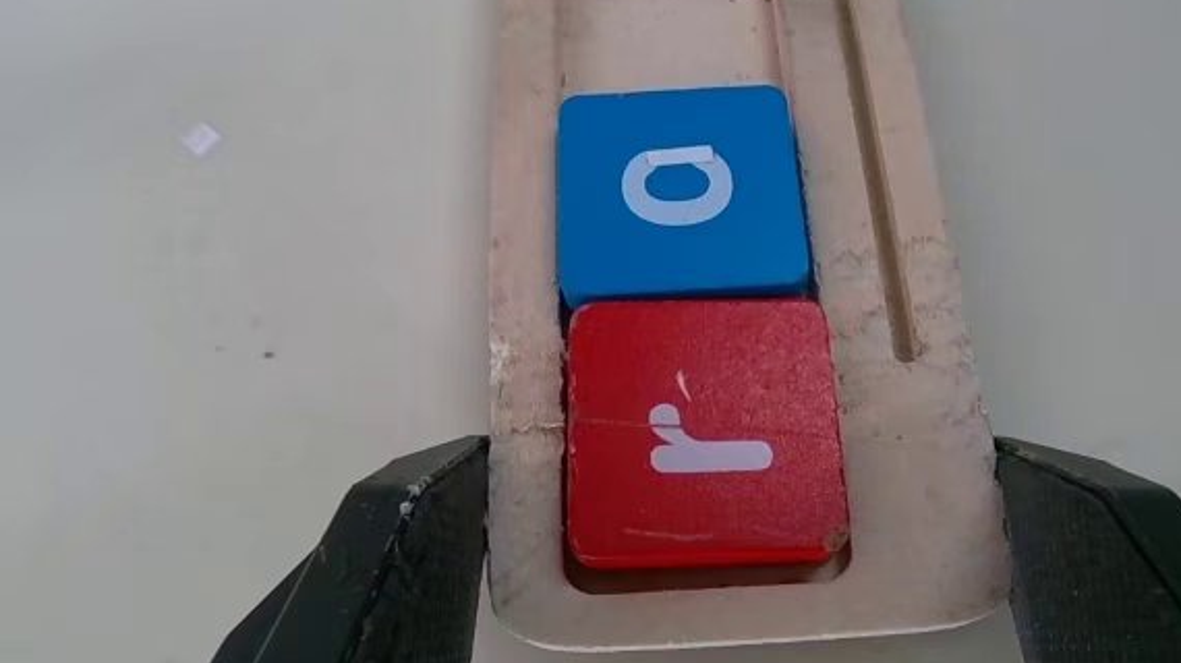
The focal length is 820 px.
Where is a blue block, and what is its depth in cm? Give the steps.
Pixel: (678, 185)
Edges: (558, 203), (798, 187)
Size in pixels = sqrt((798 - 558)^2 + (203 - 187)^2) = 241 px
Real size: about 3.1 cm
Depth = focal length * real size / size in pixels = 820 * 3.1 / 241 = 10.5 cm
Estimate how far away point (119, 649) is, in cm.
10.1
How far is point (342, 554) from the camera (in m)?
0.072
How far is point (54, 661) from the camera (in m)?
0.101
